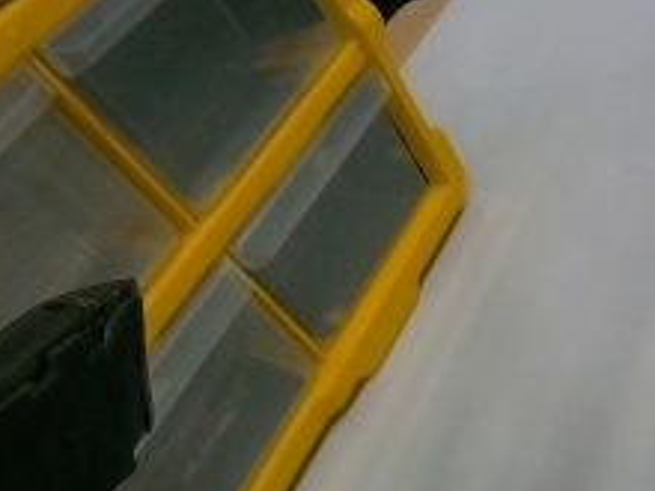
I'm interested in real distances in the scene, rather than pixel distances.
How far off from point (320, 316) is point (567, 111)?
0.666 feet

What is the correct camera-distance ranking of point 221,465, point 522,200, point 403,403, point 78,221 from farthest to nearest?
point 522,200, point 403,403, point 221,465, point 78,221

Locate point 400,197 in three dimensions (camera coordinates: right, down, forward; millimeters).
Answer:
(40, -25, 346)

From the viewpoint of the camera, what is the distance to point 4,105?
0.209m

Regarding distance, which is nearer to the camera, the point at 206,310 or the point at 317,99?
the point at 206,310

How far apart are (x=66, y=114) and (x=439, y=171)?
19.2cm

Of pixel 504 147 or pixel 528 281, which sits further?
pixel 504 147

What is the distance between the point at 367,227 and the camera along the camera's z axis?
329 mm

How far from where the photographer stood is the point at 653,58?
0.374 metres

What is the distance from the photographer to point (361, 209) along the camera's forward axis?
0.323 metres

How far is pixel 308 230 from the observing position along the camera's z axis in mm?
299

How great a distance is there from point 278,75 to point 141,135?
6.9cm

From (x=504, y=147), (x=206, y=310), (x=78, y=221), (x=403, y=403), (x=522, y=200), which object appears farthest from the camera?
(x=504, y=147)

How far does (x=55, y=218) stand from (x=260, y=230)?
0.255ft

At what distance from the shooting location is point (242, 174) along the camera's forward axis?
10.87 inches

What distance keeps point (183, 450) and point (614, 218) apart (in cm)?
22.7

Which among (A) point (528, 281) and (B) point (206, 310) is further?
(A) point (528, 281)

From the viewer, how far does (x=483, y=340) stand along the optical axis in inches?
11.92

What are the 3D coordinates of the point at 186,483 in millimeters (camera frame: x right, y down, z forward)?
(-57, 97, 266)

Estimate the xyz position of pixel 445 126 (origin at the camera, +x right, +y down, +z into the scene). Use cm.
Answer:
(8.2, -8.2, 44.4)

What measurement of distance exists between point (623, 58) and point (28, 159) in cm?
33.7

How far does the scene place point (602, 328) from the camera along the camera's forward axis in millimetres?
271

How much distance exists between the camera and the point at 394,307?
1.085 feet
